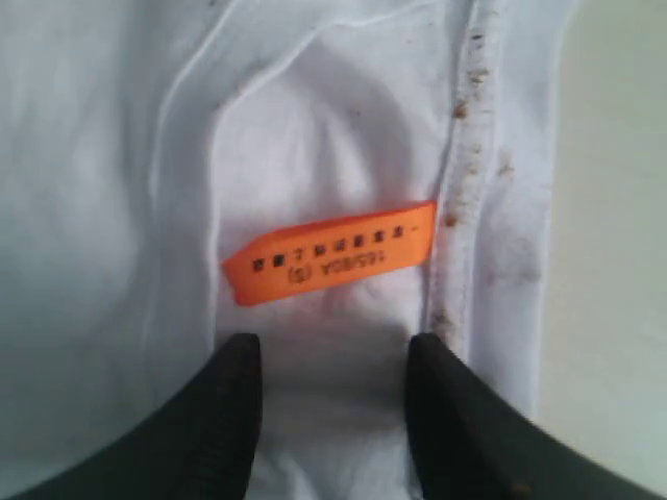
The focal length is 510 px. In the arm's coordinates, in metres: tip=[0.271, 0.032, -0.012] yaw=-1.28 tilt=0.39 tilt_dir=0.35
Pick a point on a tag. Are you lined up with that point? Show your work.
Tag: pixel (328, 252)
Where the gripper would land: (338, 370)
Gap right in the image: about -0.002 m
Gap up in the image: about 0.028 m
Image right, in the arm's axes = (cos(yaw), sin(yaw)) = (cos(-1.28), sin(-1.28)) = (0.287, -0.958)
Image up, in the arm's axes = (-sin(yaw), cos(yaw)) = (0.958, 0.287)
Move = gap right * image right + gap up * image up = -0.002 * (0.287, -0.958) + 0.028 * (0.958, 0.287) = (0.026, 0.010) m
New position = tip + move = (0.271, 0.032) + (0.026, 0.010) = (0.297, 0.042) m
Length of the move = sqrt(0.026^2 + 0.010^2) = 0.028 m
Lined up (within 0.02 m)? 0.028 >= 0.02, so no
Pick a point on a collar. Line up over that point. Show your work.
Collar: pixel (464, 188)
Where the gripper would land: (338, 370)
Gap right in the image: about 0.030 m
Gap up in the image: about 0.044 m
Image right, in the arm's axes = (cos(yaw), sin(yaw)) = (cos(-1.28), sin(-1.28)) = (0.287, -0.958)
Image up, in the arm's axes = (-sin(yaw), cos(yaw)) = (0.958, 0.287)
Move = gap right * image right + gap up * image up = 0.030 * (0.287, -0.958) + 0.044 * (0.958, 0.287) = (0.051, -0.016) m
New position = tip + move = (0.271, 0.032) + (0.051, -0.016) = (0.322, 0.016) m
Length of the move = sqrt(0.051^2 + (-0.016)^2) = 0.053 m
Lined up before moving (within 0.02 m)? 0.053 >= 0.02, so no
